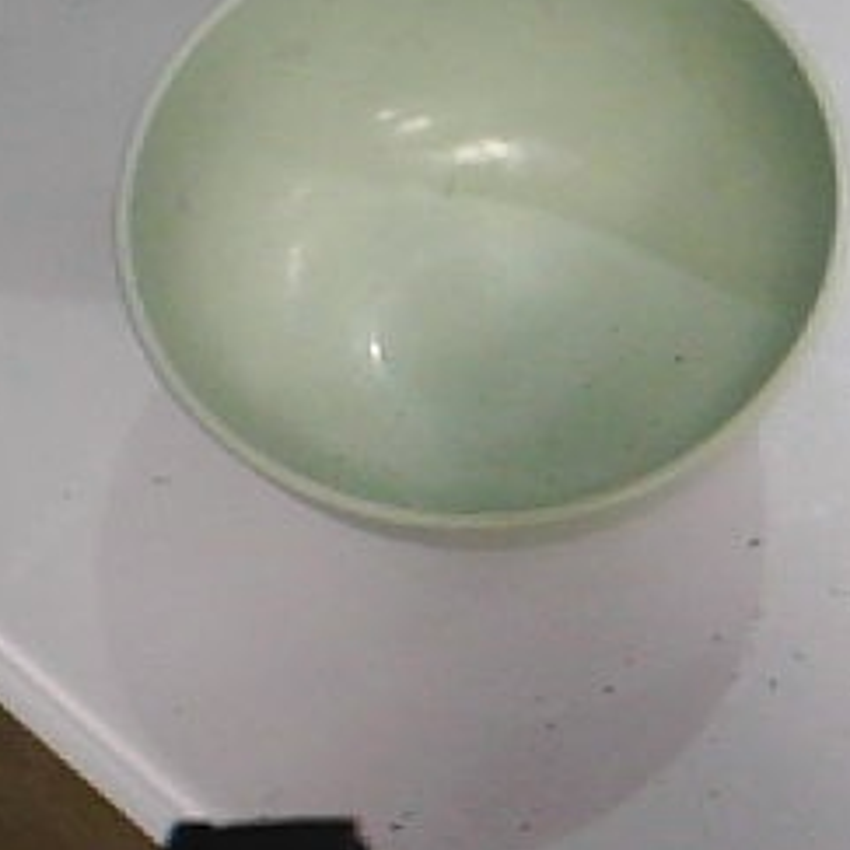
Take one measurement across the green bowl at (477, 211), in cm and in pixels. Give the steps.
Actual span ≈ 12.7 cm
Opposite edges: (120, 216), (834, 216)
Span in the image = 834 - 120 = 714 px
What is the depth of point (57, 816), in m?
1.24
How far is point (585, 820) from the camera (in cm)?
32.8
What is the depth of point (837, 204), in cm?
30.4
